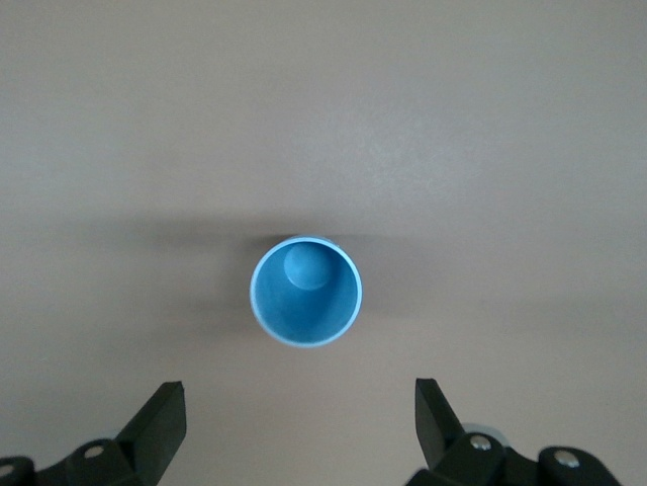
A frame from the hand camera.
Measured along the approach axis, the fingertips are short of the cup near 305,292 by 20.8cm.
